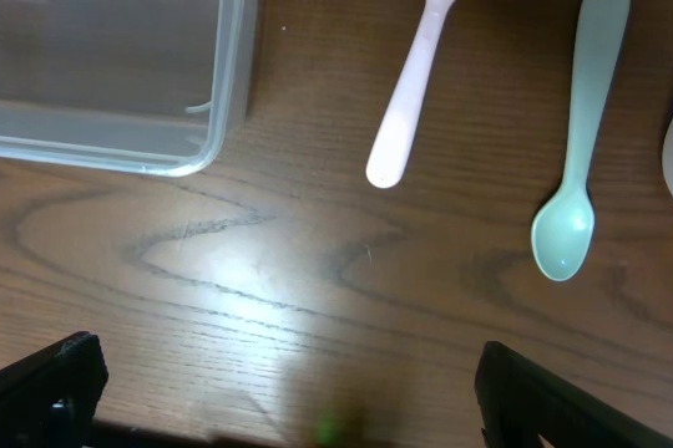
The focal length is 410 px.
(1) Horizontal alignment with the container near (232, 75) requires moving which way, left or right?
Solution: Left!
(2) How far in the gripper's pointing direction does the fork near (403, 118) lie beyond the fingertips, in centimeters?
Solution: Close to 16.5 centimeters.
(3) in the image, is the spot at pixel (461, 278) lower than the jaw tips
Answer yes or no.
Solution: No.
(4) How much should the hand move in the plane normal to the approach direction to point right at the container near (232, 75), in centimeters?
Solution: Move the gripper 3.2 centimeters left and 5.1 centimeters up.
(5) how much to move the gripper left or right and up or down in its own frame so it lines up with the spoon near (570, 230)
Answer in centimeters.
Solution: Aligning the claw with the spoon near (570, 230) in the gripper frame takes 16.6 centimeters right and 3.0 centimeters down.
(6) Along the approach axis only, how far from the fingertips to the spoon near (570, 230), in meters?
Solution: About 0.140 meters, forward only.
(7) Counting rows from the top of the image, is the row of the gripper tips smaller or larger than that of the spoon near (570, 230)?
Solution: The row number is larger for the gripper tips.
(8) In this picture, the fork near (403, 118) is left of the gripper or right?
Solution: Right, I think.
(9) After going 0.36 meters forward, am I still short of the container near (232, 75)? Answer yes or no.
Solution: no
